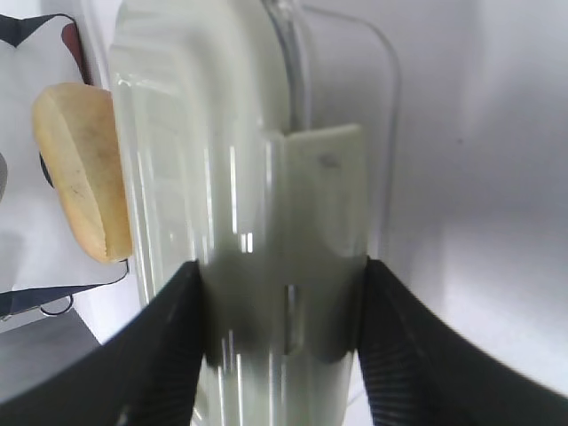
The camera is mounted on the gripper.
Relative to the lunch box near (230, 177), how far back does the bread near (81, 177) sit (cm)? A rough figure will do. 15 centimetres
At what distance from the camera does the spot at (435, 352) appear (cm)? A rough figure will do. 7 centimetres
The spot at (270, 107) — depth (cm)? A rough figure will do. 8 centimetres
